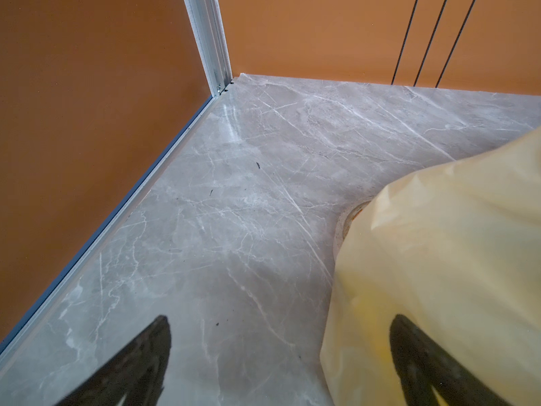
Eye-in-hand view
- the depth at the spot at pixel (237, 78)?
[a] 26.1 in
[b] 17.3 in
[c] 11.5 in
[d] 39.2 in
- [b] 17.3 in
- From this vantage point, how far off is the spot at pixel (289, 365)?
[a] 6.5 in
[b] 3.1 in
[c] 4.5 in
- [a] 6.5 in
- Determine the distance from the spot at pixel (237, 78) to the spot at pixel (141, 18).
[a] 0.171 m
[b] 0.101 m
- [a] 0.171 m
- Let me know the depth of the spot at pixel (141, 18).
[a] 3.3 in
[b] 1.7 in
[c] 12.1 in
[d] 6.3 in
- [c] 12.1 in
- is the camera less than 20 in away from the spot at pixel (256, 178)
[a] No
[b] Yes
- [b] Yes
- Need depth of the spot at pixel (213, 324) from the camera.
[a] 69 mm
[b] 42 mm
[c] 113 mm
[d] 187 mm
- [d] 187 mm
